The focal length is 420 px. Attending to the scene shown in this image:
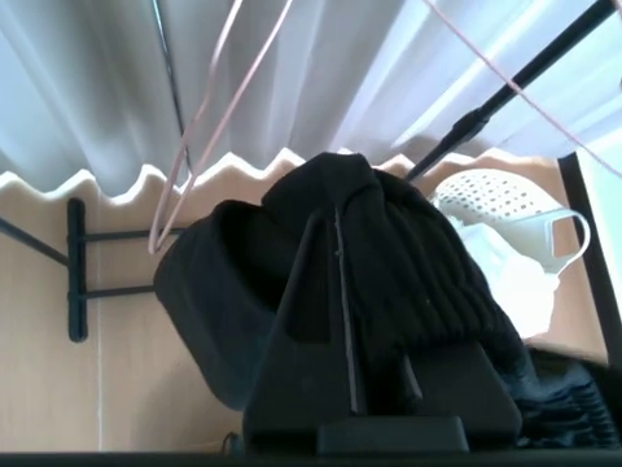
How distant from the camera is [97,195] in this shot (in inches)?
50.45

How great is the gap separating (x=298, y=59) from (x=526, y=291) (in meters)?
0.801

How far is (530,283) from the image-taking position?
3.566ft

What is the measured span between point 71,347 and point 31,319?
0.431 feet

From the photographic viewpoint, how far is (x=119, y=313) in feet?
3.957

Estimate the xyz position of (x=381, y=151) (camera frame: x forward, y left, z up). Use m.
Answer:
(1.348, -0.224, 0.263)

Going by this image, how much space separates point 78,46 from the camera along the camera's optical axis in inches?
29.49

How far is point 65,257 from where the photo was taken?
1.099 m

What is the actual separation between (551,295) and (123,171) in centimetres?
121.4

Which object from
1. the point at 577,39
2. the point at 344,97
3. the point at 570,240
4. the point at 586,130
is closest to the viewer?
the point at 577,39

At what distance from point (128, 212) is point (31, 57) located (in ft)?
1.993

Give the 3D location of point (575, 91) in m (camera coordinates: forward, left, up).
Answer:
(1.102, -0.705, 0.378)

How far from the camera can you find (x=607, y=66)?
0.993 meters

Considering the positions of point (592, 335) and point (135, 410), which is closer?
point (135, 410)

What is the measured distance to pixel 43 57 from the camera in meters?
0.731

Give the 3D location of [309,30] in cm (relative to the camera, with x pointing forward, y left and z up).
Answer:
(81.8, 0.4, 39.2)

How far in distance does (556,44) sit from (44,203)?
51.87 inches

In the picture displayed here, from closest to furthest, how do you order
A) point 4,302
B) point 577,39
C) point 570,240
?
point 577,39 → point 4,302 → point 570,240

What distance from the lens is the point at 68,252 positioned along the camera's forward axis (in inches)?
47.77

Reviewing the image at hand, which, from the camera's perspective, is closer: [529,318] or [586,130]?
[529,318]

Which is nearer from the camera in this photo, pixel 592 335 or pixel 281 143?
pixel 281 143

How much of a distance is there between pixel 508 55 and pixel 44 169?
4.023 feet

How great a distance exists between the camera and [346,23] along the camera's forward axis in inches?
31.29
